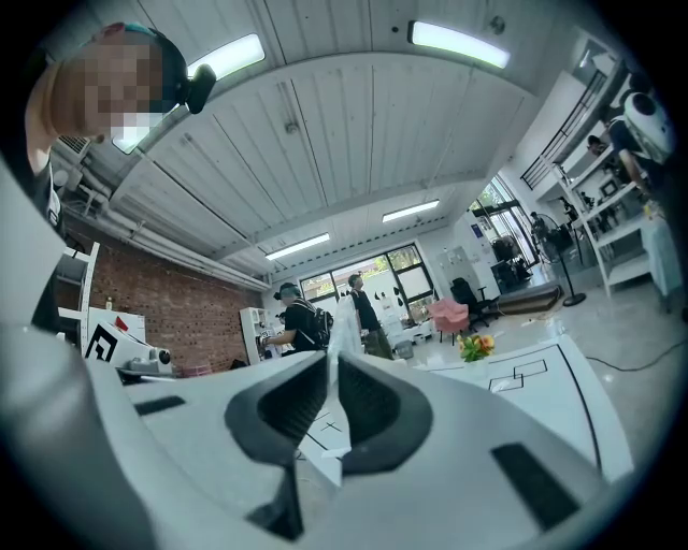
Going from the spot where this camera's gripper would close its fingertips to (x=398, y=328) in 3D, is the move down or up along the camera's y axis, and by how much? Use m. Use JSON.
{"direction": "down", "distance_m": 1.100}

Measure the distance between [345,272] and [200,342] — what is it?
132.04 inches

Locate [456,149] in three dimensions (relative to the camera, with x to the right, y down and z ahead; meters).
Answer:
(1.849, -1.952, 1.823)

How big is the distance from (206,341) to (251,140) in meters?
2.89

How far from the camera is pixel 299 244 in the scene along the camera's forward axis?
2.69 meters

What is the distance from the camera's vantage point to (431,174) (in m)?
2.31

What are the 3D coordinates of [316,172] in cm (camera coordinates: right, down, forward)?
(-26.5, -128.7, 183.4)

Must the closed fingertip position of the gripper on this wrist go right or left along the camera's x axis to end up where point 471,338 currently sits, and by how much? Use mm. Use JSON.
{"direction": "right", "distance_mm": 388}

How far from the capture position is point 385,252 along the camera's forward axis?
4.04 m

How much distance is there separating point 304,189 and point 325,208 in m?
0.55

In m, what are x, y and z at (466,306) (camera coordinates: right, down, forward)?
(2.389, 0.596, 2.540)

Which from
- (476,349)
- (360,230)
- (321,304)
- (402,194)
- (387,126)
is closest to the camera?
(476,349)

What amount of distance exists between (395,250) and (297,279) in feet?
8.67

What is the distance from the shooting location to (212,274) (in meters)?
2.53

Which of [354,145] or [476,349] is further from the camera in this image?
[354,145]

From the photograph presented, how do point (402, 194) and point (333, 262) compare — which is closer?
point (402, 194)

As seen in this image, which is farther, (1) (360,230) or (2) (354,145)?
(1) (360,230)

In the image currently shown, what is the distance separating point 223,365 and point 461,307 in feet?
14.57

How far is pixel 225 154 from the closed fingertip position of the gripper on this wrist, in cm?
200.1

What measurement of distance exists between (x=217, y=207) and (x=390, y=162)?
242.3 centimetres

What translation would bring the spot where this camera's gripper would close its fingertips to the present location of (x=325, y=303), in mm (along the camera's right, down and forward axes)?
(-307, 666, 3902)

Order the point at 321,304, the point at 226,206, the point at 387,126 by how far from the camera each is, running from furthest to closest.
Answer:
the point at 321,304
the point at 226,206
the point at 387,126

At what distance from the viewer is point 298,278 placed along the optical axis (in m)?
4.17

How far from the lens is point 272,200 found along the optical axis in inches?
80.04

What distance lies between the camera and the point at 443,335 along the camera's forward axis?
9.962ft

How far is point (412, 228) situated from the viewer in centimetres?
404.0

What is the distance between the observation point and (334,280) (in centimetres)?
409.3
